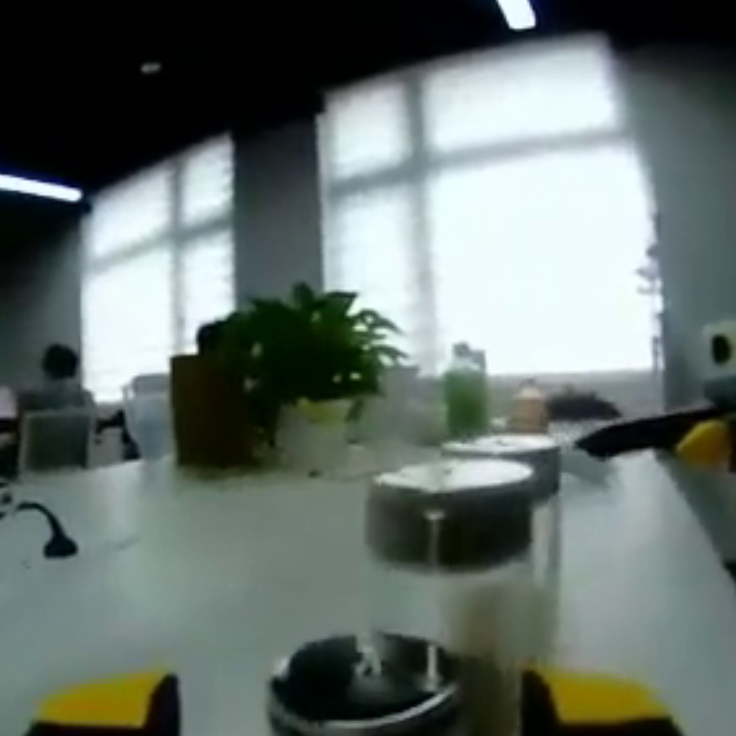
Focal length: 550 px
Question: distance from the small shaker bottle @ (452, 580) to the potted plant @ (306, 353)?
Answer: 92.3 centimeters

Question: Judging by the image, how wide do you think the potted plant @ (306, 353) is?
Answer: 33.6 centimeters

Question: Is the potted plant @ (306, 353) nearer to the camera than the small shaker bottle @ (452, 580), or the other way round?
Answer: The small shaker bottle

